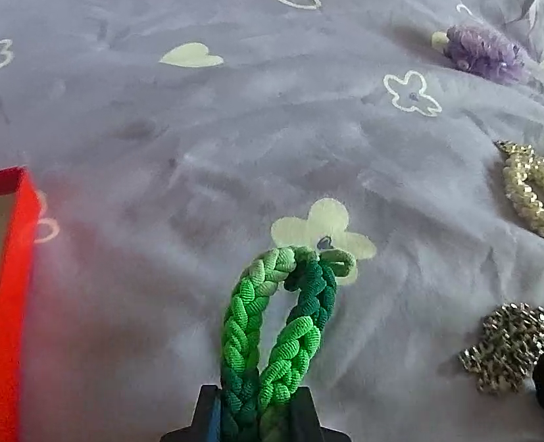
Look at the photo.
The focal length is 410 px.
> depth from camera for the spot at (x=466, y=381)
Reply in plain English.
The depth is 0.139 m.
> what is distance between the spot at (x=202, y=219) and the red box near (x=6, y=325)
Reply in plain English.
Close to 0.091 m.
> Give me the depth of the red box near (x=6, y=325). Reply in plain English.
Maybe 0.119 m.
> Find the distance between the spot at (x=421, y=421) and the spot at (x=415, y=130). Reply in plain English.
Around 0.160 m, point to point.
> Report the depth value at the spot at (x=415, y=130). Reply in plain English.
The spot at (x=415, y=130) sits about 0.224 m away.
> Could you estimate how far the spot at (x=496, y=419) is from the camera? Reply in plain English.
Around 0.129 m.
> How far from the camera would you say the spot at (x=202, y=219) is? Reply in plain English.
Maybe 0.173 m.
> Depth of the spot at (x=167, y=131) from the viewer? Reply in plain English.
I'd say 0.199 m.
